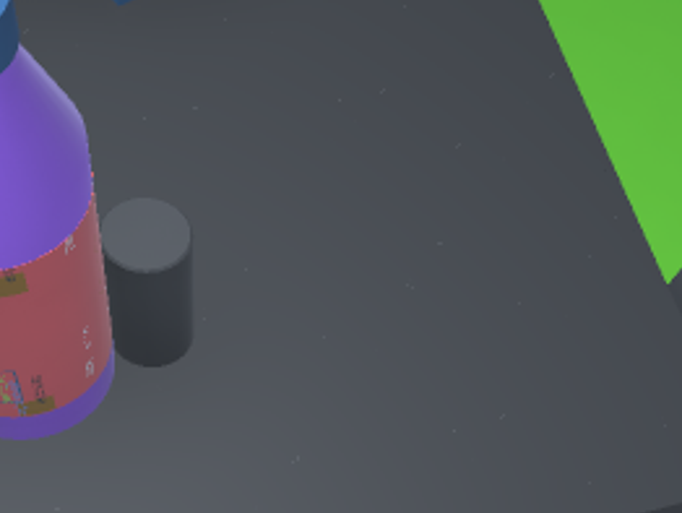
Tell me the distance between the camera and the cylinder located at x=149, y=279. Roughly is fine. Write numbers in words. Thirty-two centimetres.
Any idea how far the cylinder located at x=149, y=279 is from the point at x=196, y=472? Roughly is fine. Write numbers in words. Six centimetres.
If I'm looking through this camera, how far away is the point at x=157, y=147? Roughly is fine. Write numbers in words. Forty-one centimetres.
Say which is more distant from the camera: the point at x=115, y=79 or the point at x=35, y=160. The point at x=115, y=79.
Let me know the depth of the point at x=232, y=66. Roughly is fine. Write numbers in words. Forty-three centimetres.
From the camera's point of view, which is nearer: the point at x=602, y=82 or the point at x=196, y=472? The point at x=196, y=472.
